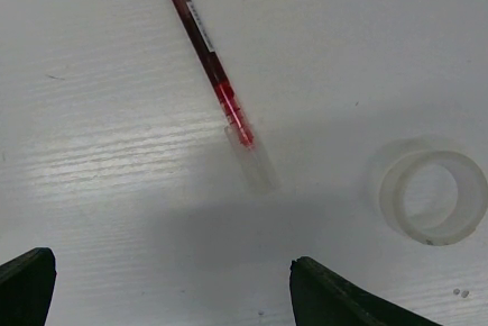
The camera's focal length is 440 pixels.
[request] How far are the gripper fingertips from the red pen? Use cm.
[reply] Around 12.2cm.
